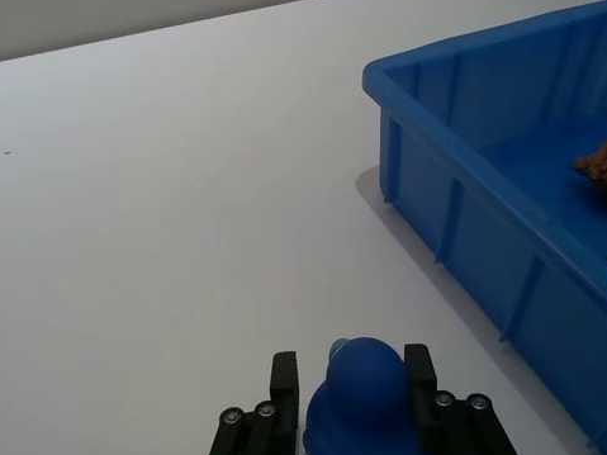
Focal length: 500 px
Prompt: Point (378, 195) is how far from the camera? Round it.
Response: Along the camera's viewing axis, point (378, 195) is 11 in out.

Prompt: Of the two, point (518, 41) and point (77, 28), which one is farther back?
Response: Of point (518, 41) and point (77, 28), the more distant from the viewpoint is point (77, 28).

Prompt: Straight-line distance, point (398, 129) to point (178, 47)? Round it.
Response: From point (398, 129) to point (178, 47) it is 10 in.

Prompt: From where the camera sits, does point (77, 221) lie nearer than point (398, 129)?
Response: no

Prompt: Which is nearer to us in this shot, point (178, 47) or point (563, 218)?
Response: Measured from the camera, the closer of point (178, 47) and point (563, 218) is point (563, 218).

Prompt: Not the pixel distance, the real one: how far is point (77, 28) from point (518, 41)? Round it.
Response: Measured in 3D, the distance from point (77, 28) to point (518, 41) is 14 in.

